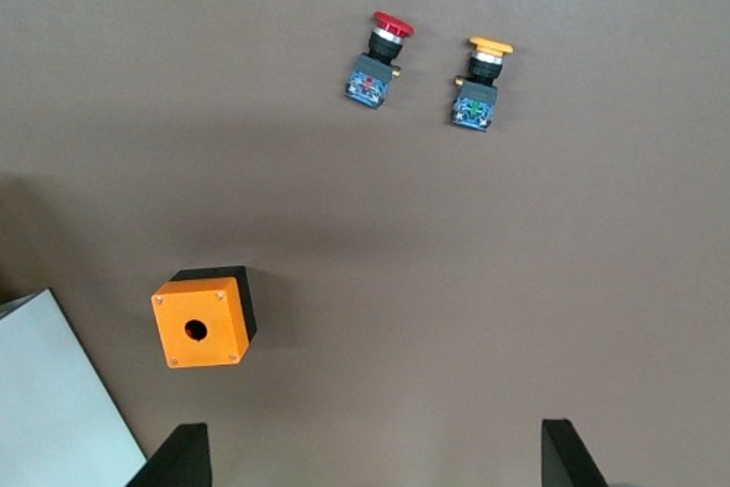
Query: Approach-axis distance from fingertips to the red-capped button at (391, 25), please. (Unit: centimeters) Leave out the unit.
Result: 33.6
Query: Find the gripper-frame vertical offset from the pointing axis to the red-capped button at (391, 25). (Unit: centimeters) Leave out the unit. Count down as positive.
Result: -19.1
